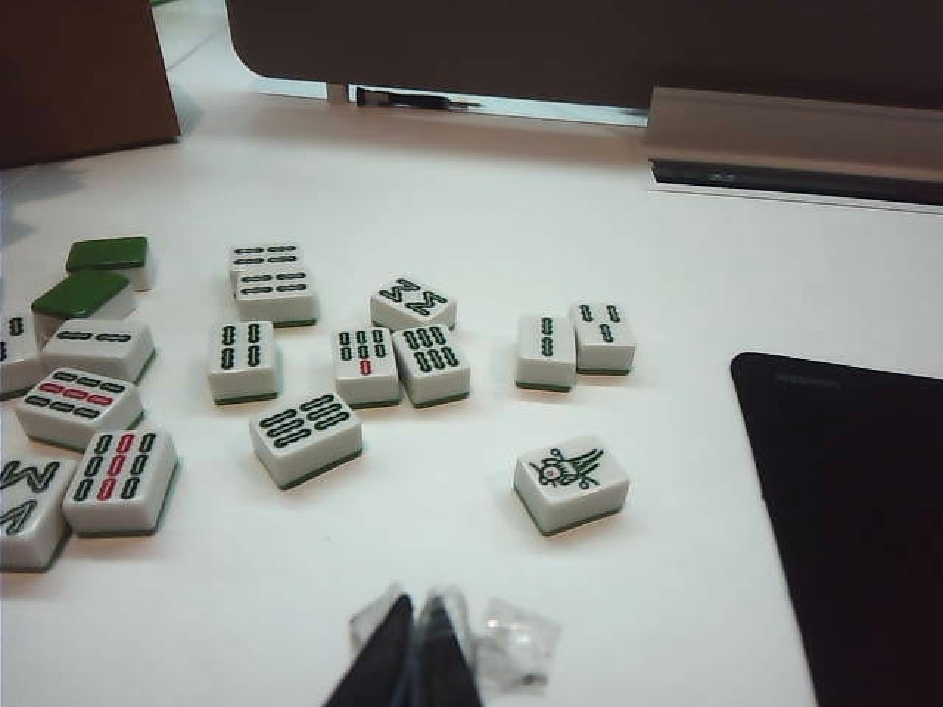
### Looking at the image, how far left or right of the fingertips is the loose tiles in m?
left 0.074

